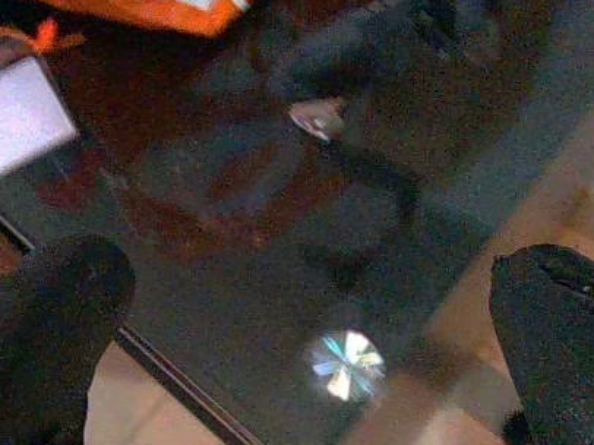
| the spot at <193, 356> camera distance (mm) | 257 |
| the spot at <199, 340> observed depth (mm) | 261 |
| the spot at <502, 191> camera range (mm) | 280 |
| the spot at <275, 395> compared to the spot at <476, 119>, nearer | spot at <275, 395> |
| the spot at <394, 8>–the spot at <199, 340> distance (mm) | 182 |
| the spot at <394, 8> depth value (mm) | 291 |
